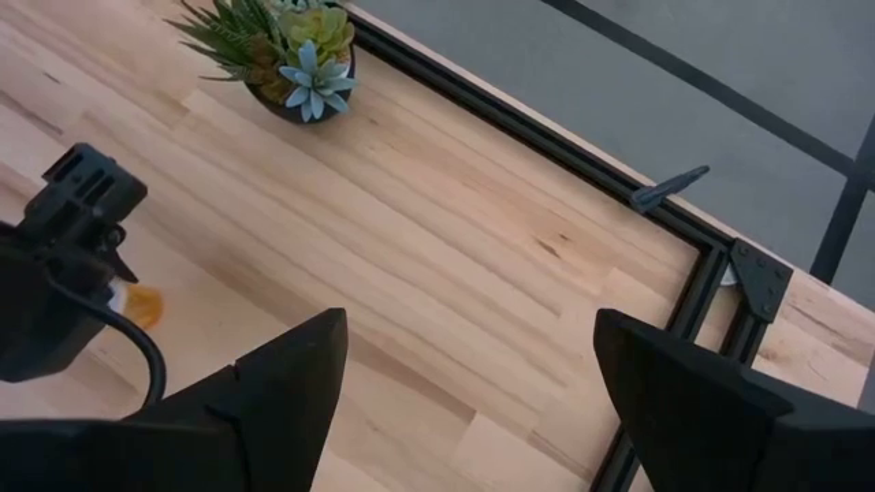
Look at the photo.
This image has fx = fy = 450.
1. What's the horizontal offset of the plant at <320, 81> from the tool tip in this view, in m?
left: 0.104
2. Find the distance between the plant at <320, 81> and the camera. [m]
0.367
3. In this wrist-cam shot, should you move up or down to point straight at the plant at <320, 81>?
up
